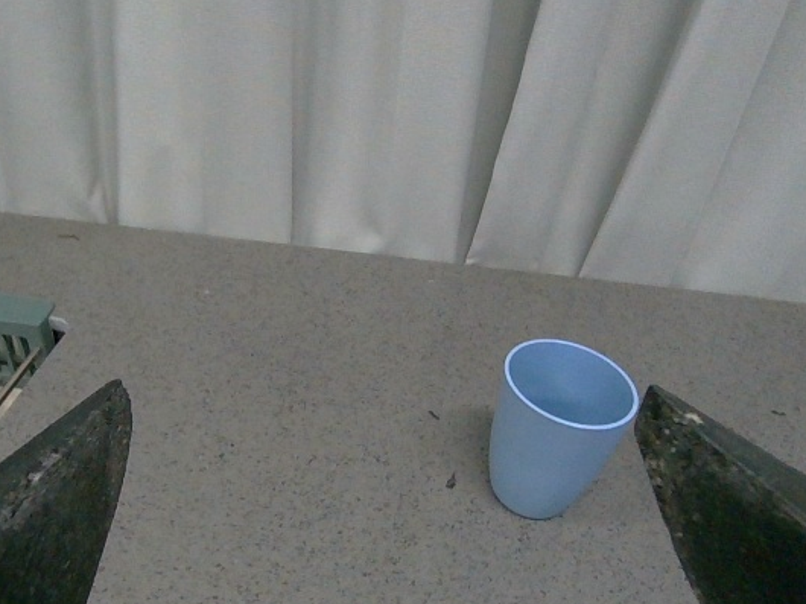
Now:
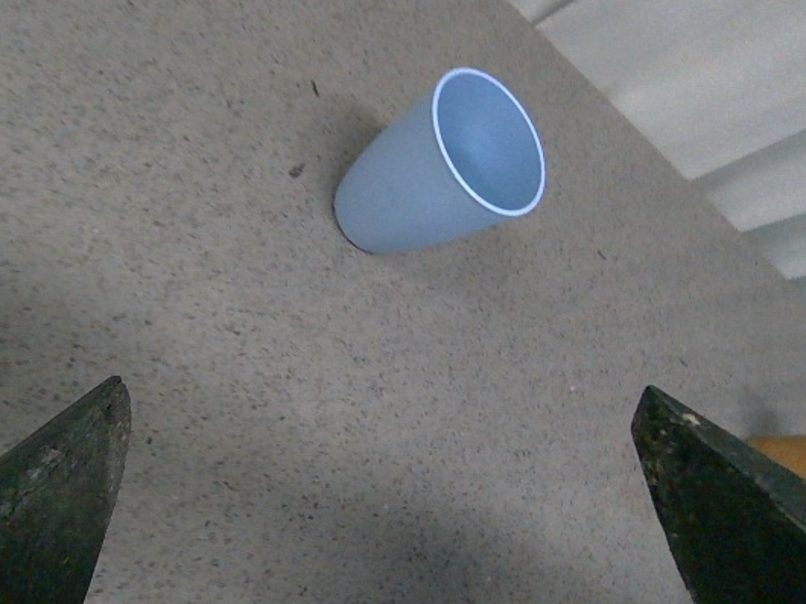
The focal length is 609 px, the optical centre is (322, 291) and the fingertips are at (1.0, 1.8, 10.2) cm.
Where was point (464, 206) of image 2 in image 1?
[579, 437]
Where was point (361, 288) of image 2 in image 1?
[557, 553]
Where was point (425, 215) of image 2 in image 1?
[559, 462]
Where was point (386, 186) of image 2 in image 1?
[515, 457]
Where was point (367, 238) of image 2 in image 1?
[534, 506]
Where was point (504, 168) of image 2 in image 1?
[600, 393]
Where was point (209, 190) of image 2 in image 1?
[392, 530]
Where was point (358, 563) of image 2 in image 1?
out of view
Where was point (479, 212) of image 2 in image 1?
[595, 435]
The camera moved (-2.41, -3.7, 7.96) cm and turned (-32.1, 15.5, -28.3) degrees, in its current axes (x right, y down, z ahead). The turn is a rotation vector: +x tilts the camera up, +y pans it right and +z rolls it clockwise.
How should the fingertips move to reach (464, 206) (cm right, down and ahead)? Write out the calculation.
Same point in image 1: (579, 437)
Lens distortion: small
Without the rotation = (579, 437) rotated by (32.1, -15.5, 28.3) degrees = (392, 159)
Parallax in x = 392 - 464 = -72 px
Pixels from centre = 392 - 322 = 70 px
Depth = (focal length * move right - pixels from centre * move ahead) / parallax = (609 * (-2.41) - 70 * 7.96) / (-72) = (-1467.69 - 557.2) / (-72) = -2024.89 / (-72) = 28.1 cm
Right of the camera = (x - centre x) * depth / focal length = (464 - 322) * 28.1 / 609 = 6.6 cm
Down from the camera = (y - centre y) * depth / focal length = (206 - 291) * 28.1 / 609 = -3.9 cm
Offset = (right, down, depth) - fingertips = (6.6, -3.9, 28.1) - (1.0, 1.8, 10.2) = (5.6, -5.7, 17.9) cm
Between the fingers? no
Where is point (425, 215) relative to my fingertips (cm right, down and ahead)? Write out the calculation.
Same point in image 1: (559, 462)
Lens distortion: small
Without the rotation = (559, 462) rotated by (32.1, -15.5, 28.3) degrees = (364, 170)
Parallax in x = 364 - 425 = -61 px
Pixels from centre = 364 - 322 = 42 px
Depth = (focal length * move right - pixels from centre * move ahead) / parallax = (609 * (-2.41) - 42 * 7.96) / (-61) = (-1467.69 - 334.32) / (-61) = -1802.01 / (-61) = 29.5 cm
Right of the camera = (x - centre x) * depth / focal length = (425 - 322) * 29.5 / 609 = 5.0 cm
Down from the camera = (y - centre y) * depth / focal length = (215 - 291) * 29.5 / 609 = -3.7 cm
Offset = (right, down, depth) - fingertips = (5.0, -3.7, 29.5) - (1.0, 1.8, 10.2) = (4.0, -5.5, 19.3) cm
Between the fingers? no
